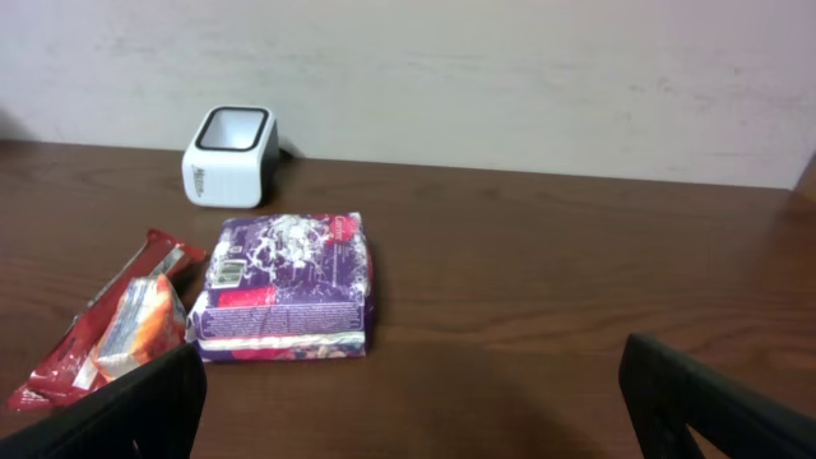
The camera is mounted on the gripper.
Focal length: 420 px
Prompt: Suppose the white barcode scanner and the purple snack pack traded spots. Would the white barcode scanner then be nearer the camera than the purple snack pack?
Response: yes

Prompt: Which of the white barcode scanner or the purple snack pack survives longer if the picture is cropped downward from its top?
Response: the purple snack pack

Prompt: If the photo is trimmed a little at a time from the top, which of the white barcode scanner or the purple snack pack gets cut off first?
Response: the white barcode scanner

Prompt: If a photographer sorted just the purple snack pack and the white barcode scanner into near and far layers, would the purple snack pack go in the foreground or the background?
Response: the foreground

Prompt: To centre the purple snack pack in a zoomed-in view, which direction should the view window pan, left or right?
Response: left

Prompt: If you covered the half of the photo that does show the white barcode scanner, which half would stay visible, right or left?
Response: right

